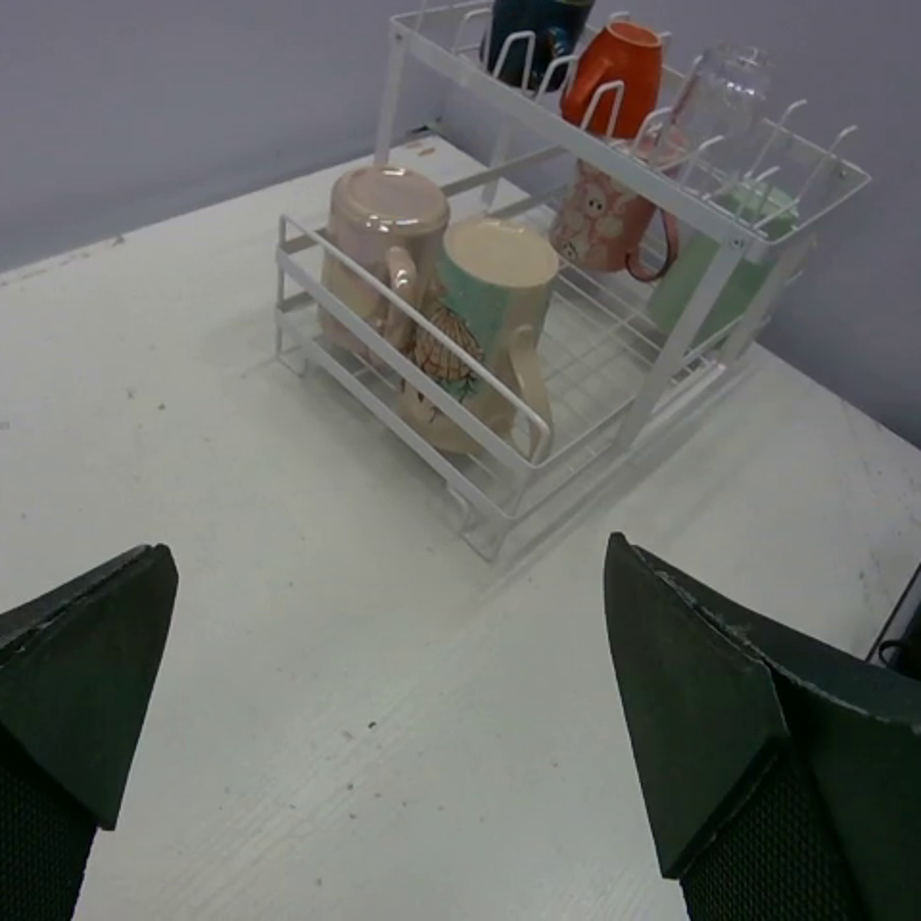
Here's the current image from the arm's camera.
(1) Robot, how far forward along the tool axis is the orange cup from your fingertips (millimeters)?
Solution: 420 mm forward.
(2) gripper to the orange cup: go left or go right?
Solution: Easy: right.
